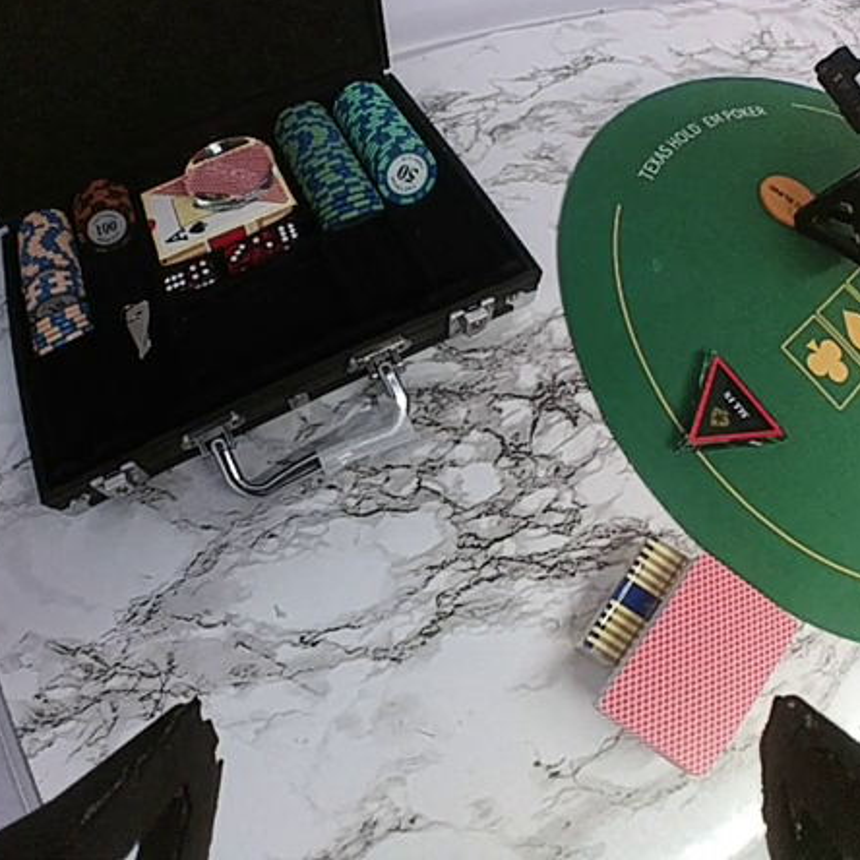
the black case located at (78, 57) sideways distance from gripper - 0.239 m to the left
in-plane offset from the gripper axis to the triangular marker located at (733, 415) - 0.140 m to the right; 0.062 m down
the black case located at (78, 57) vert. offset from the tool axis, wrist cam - 0.151 m up
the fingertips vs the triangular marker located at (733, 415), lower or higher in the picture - lower
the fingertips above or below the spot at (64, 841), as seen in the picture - above
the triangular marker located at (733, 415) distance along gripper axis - 0.254 m
